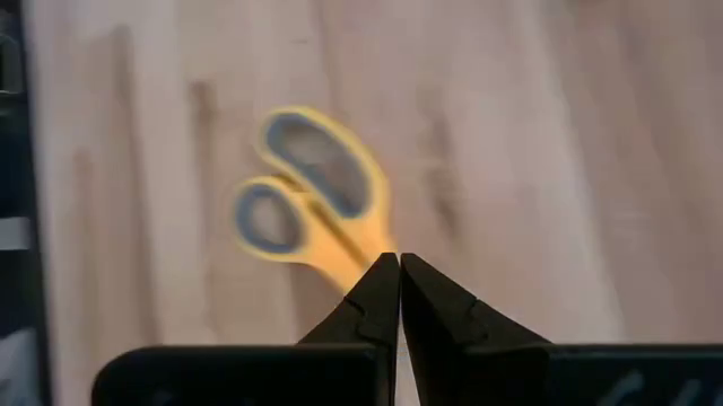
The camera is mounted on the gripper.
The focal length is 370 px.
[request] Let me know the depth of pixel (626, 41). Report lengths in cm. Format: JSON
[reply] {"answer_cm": 13.2}
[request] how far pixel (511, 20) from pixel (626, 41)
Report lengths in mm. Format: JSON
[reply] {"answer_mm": 42}
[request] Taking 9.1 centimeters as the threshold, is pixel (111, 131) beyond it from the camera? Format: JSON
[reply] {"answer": true}
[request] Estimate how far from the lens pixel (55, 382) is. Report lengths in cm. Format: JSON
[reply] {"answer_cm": 23.2}
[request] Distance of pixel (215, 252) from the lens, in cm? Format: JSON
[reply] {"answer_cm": 19.3}
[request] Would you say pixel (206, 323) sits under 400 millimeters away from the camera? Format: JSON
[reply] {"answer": true}
